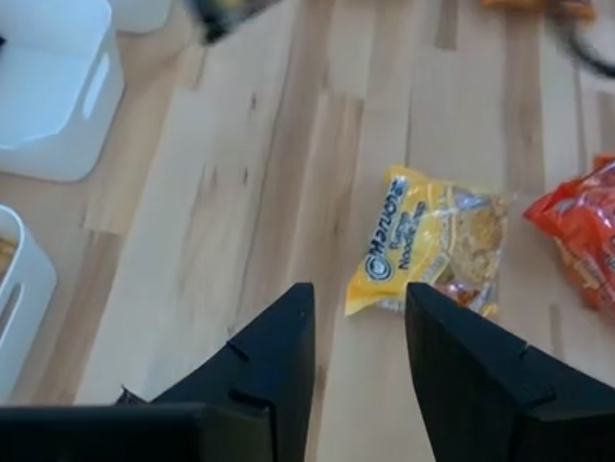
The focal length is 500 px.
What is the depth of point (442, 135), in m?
0.475
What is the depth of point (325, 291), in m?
0.403
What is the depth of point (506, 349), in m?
0.073
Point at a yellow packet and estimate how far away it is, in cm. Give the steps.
Position in the image: (434, 244)
Endpoints: (371, 240), (500, 254)
Apparent size = √((500 - 371)² + (254 - 240)²) = 130 px
True size ≈ 9.8 cm
Depth = focal length × true size / apparent size = 500 × 9.8 / 130 = 37.7 cm
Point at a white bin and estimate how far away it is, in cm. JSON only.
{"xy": [25, 121], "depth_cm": 43.0}
